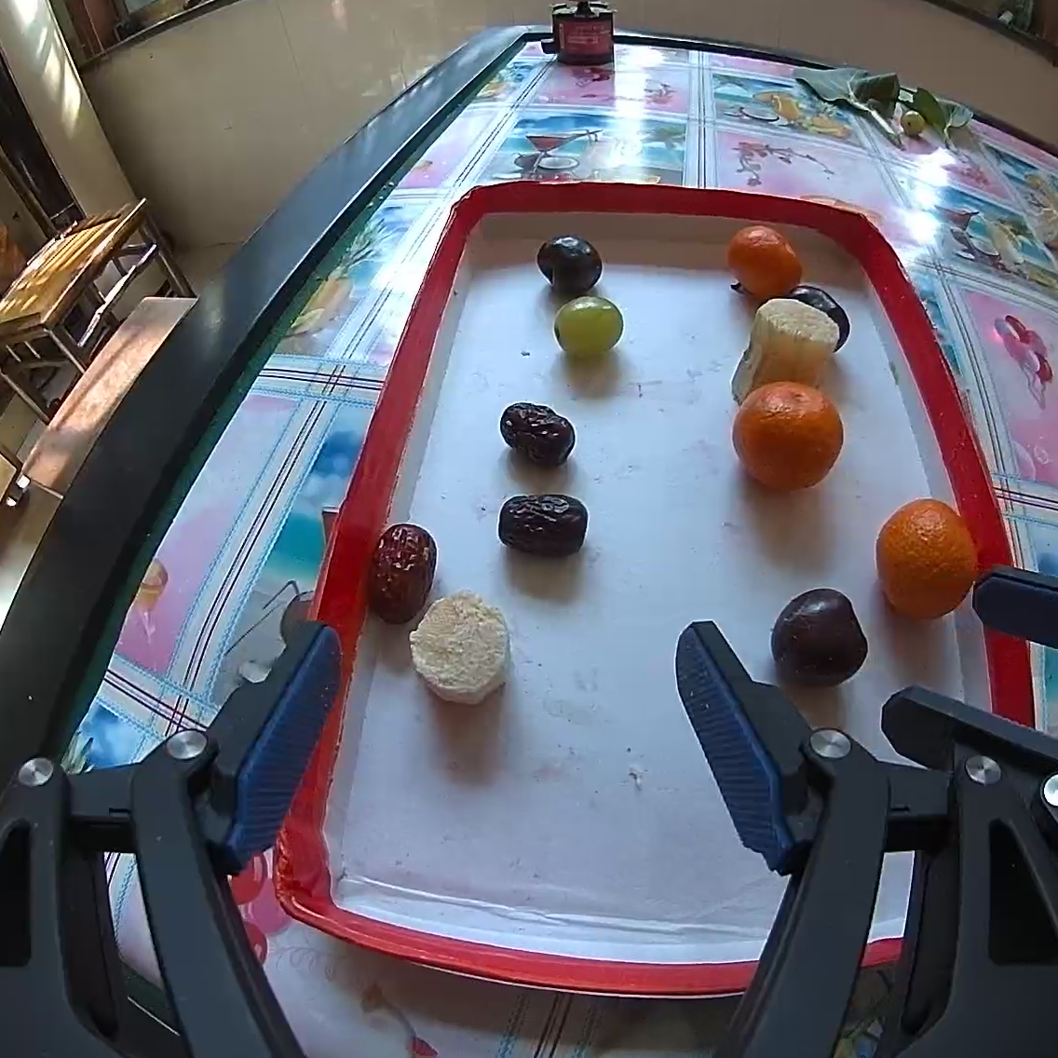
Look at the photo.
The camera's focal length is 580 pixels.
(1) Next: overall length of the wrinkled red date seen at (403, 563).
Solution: 3 centimetres
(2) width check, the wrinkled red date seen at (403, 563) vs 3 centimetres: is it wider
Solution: no
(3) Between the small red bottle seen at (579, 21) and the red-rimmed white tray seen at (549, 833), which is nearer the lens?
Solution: the red-rimmed white tray
